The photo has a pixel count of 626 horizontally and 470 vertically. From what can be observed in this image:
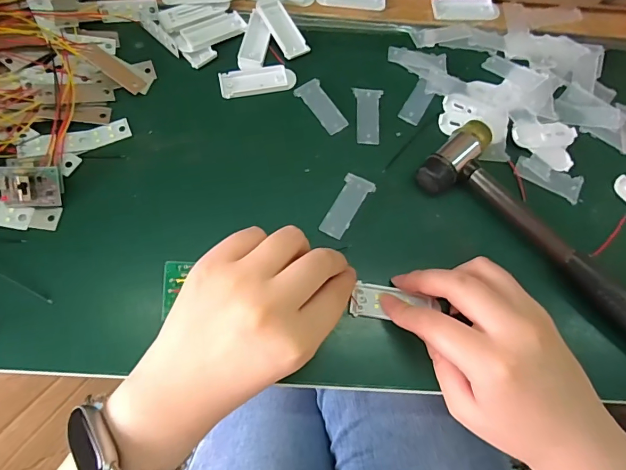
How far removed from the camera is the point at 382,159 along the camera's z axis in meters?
0.302

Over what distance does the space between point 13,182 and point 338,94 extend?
0.229 meters

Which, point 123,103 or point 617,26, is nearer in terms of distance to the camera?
point 123,103

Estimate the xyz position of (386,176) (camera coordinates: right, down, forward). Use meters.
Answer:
(0.053, -0.043, 0.297)

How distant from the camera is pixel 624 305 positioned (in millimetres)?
259

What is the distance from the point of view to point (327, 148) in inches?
11.88

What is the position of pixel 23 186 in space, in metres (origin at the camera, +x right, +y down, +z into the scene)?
(-0.182, -0.031, 0.256)

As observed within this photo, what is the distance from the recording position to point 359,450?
374 millimetres

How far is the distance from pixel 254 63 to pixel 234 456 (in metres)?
0.342

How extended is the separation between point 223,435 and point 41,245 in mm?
246

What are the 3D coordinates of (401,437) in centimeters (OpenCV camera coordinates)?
(7.5, 17.0, 36.0)

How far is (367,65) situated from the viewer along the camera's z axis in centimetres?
32.2

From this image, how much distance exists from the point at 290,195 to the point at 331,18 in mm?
160

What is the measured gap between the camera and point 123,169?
0.947 feet

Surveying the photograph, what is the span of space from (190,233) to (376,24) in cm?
22.6

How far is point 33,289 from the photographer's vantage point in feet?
0.846

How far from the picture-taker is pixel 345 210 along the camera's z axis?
11.24 inches

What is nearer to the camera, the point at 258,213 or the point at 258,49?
the point at 258,213

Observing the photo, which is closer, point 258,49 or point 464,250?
point 464,250

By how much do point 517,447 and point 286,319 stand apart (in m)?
0.142

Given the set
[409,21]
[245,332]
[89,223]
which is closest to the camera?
[245,332]

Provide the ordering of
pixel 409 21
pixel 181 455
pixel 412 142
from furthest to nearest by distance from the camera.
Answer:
pixel 409 21 → pixel 412 142 → pixel 181 455

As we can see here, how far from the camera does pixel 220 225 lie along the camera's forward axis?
0.291m
